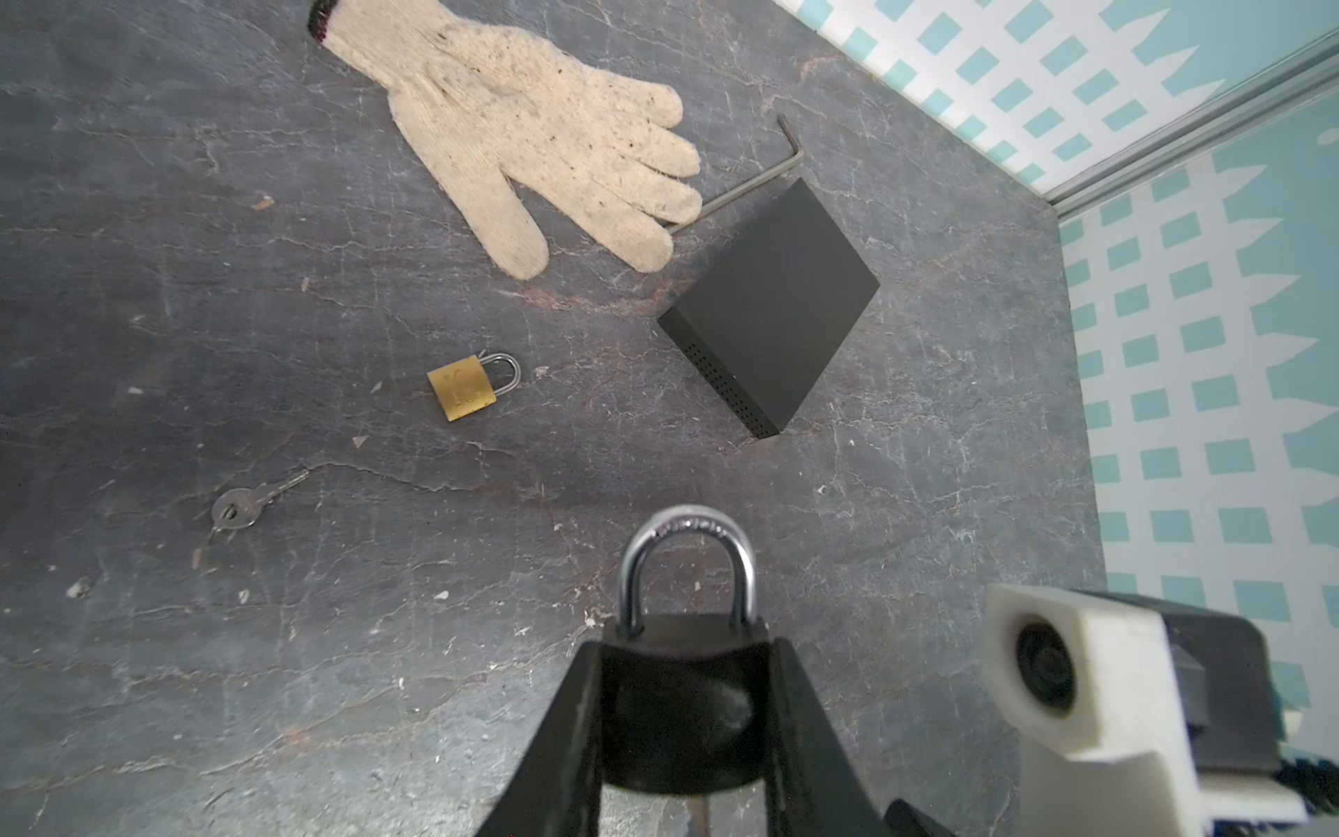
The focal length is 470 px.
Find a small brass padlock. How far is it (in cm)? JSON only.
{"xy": [462, 385], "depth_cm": 22.7}
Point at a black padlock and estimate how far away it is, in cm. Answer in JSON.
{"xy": [685, 664], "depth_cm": 8.0}
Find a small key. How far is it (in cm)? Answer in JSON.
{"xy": [239, 503], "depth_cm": 18.9}
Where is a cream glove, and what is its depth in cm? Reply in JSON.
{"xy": [499, 109], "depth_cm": 26.7}
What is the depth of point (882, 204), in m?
0.430
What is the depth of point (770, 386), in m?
0.294
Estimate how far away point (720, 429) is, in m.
0.301
